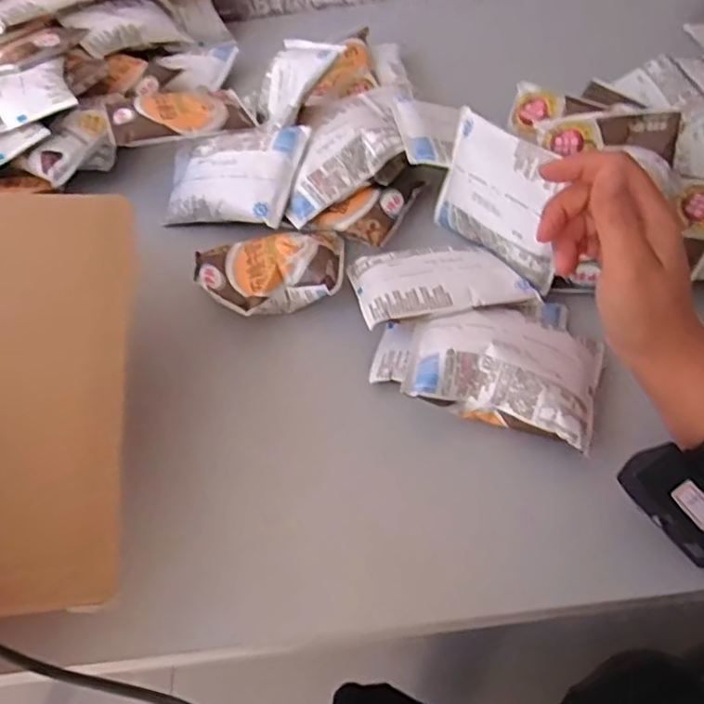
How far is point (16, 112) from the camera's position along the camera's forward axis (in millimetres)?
559

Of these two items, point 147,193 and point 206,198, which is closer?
point 206,198

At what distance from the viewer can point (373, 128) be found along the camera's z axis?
0.534 m

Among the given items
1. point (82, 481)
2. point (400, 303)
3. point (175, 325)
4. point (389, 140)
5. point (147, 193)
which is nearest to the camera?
point (82, 481)

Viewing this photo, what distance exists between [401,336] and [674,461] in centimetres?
19.3

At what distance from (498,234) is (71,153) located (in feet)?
1.316

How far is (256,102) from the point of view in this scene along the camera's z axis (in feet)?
2.085

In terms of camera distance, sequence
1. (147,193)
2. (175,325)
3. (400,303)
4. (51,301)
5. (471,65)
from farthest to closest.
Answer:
(471,65) > (147,193) > (175,325) > (400,303) > (51,301)

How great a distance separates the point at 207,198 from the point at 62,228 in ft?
0.492

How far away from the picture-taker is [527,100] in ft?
1.651

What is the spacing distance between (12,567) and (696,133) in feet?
1.893

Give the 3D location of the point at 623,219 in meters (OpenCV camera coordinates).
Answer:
(0.143, -0.070, 0.326)

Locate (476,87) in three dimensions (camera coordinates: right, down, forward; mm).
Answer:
(169, -357, 837)

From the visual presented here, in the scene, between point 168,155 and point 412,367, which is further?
point 168,155

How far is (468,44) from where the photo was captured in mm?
901

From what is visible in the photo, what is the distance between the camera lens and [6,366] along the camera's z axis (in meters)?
0.351

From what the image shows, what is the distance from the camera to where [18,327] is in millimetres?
366

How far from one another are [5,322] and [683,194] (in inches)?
18.62

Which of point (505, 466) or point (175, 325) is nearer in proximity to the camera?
point (505, 466)

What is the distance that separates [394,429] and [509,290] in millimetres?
134

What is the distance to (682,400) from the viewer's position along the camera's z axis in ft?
1.137

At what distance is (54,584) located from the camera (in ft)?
0.956

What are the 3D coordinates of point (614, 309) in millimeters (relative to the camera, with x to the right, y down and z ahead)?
(146, -24, 346)
